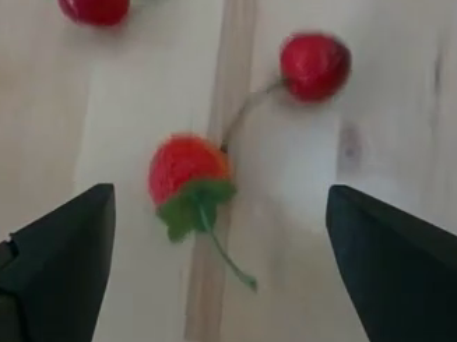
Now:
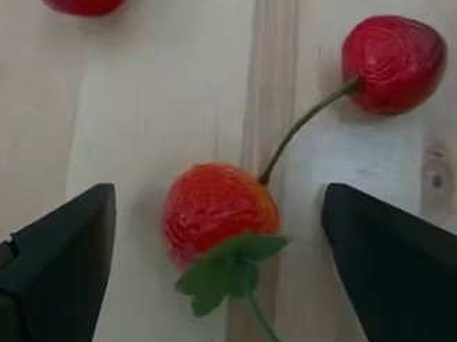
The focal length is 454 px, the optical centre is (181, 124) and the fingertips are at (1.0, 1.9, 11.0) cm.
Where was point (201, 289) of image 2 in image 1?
[174, 223]
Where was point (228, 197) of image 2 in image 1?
[195, 156]
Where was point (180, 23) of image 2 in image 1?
[166, 34]
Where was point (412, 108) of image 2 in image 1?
[329, 98]
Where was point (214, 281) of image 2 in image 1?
[183, 217]
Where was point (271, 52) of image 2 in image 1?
[232, 56]
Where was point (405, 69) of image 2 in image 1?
[320, 71]
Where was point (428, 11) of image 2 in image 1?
[347, 26]
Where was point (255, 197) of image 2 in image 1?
[214, 159]
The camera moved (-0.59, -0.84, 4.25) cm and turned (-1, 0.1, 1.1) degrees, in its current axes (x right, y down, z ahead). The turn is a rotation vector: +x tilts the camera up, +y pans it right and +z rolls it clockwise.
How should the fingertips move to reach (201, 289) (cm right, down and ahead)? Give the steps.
In image 1: (174, 223)
Lens distortion: small
With the camera's turn undone = (174, 223) rotated by (1, -0.1, -1.1) degrees = (175, 215)
Parallax in y = 215 - 289 = -74 px
Pixels from centre = 215 - 124 = 91 px
Depth = (focal length · move down - pixels from centre · move ahead) / parallax = (454 · (-0.84) - 91 · 4.25) / (-74) = (-381.36 - 386.75) / (-74) = -768.11 / (-74) = 10.4 cm
Right of the camera = (x - centre x) · depth / focal length = (201 - 181) · 10.4 / 454 = 0.5 cm
Down from the camera = (y - centre y) · depth / focal length = (289 - 124) · 10.4 / 454 = 3.8 cm
From the fingertips = (right, down, depth) - fingertips = (0.5, 3.8, 10.4) - (1.0, 1.9, 11.0) = (-0.5, 1.9, -0.6) cm
Would the fingertips close on that exact spot? maybe
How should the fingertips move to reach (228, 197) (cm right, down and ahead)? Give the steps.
In image 1: (195, 156)
Lens distortion: small
With the camera's turn undone = (195, 156) rotated by (1, -0.1, -1.1) degrees = (195, 148)
Parallax in y = 148 - 197 = -49 px
Pixels from centre = 148 - 124 = 24 px
Depth = (focal length · move down - pixels from centre · move ahead) / parallax = (454 · (-0.84) - 24 · 4.25) / (-49) = (-381.36 - 102) / (-49) = -483.36 / (-49) = 9.9 cm
Right of the camera = (x - centre x) · depth / focal length = (228 - 181) · 9.9 / 454 = 1.0 cm
Down from the camera = (y - centre y) · depth / focal length = (197 - 124) · 9.9 / 454 = 1.6 cm
From the fingertips = (right, down, depth) - fingertips = (1.0, 1.6, 9.9) - (1.0, 1.9, 11.0) = (0.0, -0.3, -1.1) cm
Would the fingertips close on that exact spot? yes
